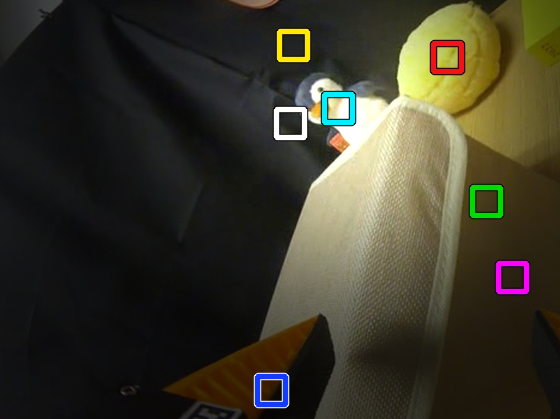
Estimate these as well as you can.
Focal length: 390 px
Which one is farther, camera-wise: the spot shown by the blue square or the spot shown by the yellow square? The spot shown by the yellow square is more distant.
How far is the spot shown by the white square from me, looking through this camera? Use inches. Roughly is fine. I'd estimate 47 inches.
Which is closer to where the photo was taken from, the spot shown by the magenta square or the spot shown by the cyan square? I'd say the spot shown by the magenta square.
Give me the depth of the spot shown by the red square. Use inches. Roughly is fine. Its depth is about 16 inches.
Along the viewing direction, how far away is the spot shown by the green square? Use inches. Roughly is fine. The spot shown by the green square sits about 8 inches away.
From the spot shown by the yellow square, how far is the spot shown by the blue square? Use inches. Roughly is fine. Close to 42 inches.
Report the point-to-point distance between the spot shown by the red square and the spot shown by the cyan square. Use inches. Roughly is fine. ~12 inches
